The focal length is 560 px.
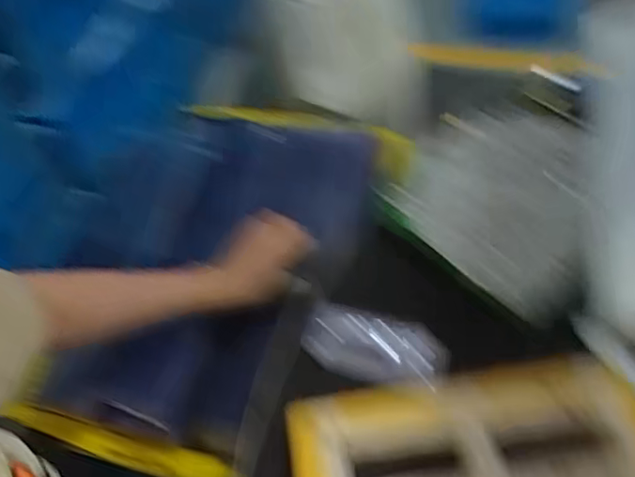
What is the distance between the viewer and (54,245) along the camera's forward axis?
70.8cm

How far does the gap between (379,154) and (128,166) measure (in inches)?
13.03

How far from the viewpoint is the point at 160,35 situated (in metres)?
0.732

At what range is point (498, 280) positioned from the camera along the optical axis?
52.9 centimetres

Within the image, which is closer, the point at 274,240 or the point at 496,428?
the point at 496,428

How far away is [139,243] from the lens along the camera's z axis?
29.64 inches

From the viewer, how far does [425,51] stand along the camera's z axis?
1.620 meters

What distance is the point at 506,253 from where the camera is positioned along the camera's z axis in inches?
20.21

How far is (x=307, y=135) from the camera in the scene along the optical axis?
0.787 meters

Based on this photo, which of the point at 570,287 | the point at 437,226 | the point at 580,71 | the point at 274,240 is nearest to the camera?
the point at 570,287

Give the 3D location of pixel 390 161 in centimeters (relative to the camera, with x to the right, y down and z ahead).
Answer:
(8.5, -8.9, 65.2)

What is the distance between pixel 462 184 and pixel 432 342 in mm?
169

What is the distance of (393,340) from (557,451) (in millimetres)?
155

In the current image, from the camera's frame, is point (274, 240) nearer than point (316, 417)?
No

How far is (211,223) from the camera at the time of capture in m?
0.778

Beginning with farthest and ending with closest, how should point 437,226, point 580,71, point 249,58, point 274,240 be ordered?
1. point 580,71
2. point 249,58
3. point 274,240
4. point 437,226

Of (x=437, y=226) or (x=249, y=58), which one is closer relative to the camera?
(x=437, y=226)

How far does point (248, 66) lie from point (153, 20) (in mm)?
329

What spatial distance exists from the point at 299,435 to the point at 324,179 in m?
0.382

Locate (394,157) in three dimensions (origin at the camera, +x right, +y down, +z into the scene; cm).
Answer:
(9.0, -9.6, 66.2)

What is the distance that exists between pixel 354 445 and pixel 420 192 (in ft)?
0.882

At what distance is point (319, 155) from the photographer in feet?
2.516

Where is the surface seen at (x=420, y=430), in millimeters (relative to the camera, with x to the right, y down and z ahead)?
(80, 149, 434)
